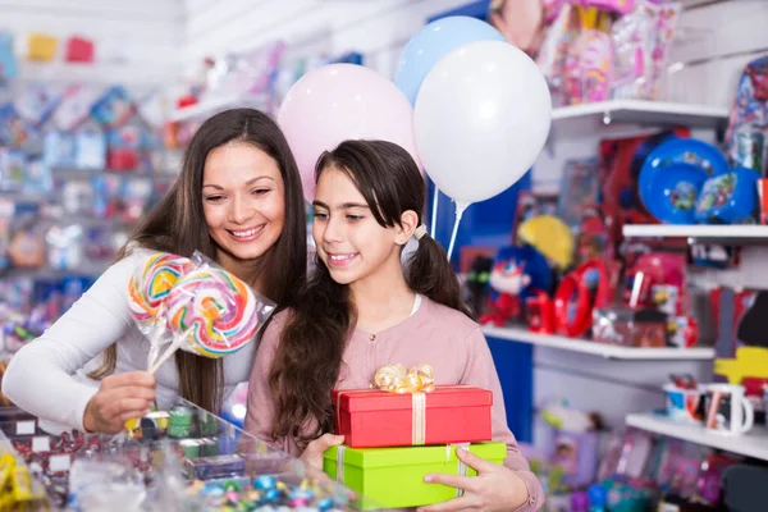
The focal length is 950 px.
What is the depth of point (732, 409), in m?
2.703
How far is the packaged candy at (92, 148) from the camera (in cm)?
653.1
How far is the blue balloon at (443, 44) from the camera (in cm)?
263.1
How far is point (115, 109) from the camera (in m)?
6.656
